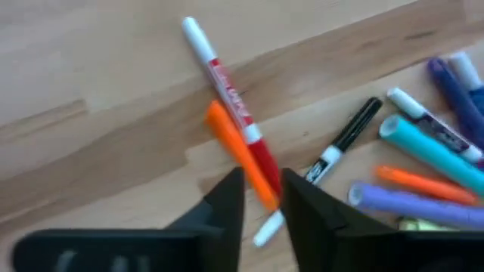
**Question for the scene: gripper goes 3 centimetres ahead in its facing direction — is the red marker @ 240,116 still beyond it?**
Yes.

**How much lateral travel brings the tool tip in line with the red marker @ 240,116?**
1.2 centimetres to the left.

